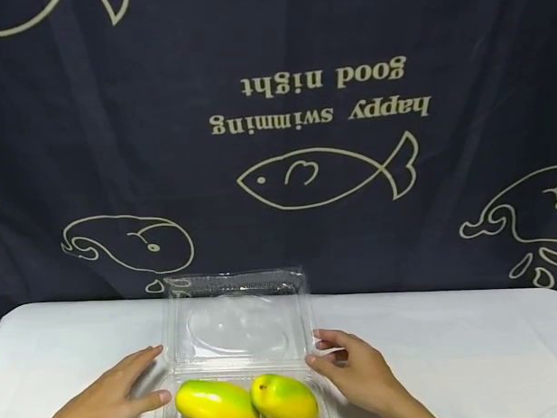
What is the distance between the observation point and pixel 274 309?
680mm

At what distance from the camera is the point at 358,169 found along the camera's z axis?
0.592m

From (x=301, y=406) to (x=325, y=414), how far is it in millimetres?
56

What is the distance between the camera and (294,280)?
67.6 centimetres

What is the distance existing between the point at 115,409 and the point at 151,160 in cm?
34.7

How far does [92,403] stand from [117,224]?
0.923ft

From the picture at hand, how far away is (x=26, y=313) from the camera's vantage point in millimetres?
704

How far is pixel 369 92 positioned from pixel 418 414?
0.398 m

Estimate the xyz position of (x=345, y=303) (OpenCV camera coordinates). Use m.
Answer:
(0.117, 0.188, 0.774)

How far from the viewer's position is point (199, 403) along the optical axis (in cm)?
50.5

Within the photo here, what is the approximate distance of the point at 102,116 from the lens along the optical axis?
48.8 centimetres

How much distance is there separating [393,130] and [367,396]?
351 millimetres

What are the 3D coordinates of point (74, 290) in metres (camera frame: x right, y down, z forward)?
(-0.376, 0.166, 0.719)

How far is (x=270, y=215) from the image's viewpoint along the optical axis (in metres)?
0.615

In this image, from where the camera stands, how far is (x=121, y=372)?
0.504 meters

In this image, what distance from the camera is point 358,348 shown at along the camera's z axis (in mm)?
548

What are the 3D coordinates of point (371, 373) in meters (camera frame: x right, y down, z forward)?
(0.109, 0.218, 0.511)
